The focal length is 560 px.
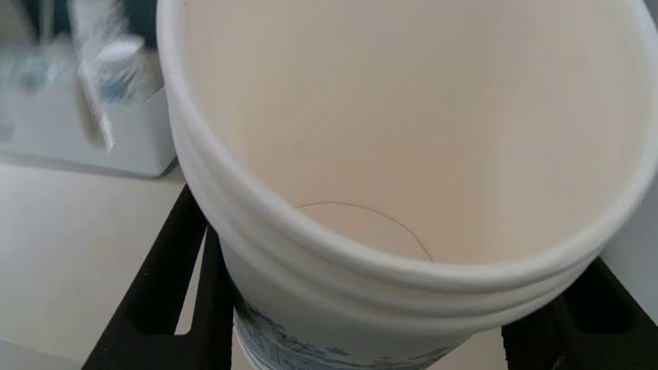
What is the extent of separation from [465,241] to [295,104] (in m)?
0.053

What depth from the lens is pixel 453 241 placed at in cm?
14.2

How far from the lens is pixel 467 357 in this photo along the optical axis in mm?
467

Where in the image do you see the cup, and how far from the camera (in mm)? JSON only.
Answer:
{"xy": [414, 141], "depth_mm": 142}

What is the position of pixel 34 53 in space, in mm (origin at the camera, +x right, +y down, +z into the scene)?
(-369, -165, 691)

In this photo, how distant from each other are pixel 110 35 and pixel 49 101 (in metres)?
0.104

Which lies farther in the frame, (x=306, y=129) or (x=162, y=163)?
(x=162, y=163)

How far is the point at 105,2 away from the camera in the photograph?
650 mm

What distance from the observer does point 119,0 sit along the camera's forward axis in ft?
2.342

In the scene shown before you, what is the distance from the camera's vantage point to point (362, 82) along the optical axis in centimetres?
13.2

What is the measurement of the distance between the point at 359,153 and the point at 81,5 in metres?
0.611

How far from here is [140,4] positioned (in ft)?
2.334

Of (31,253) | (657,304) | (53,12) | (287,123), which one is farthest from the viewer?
(53,12)

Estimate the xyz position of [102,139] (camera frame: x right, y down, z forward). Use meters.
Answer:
(-0.273, -0.055, 0.667)

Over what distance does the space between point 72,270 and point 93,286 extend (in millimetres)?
37

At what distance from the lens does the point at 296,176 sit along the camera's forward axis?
14.8cm

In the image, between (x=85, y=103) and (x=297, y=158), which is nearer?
(x=297, y=158)

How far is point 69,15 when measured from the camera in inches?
29.39
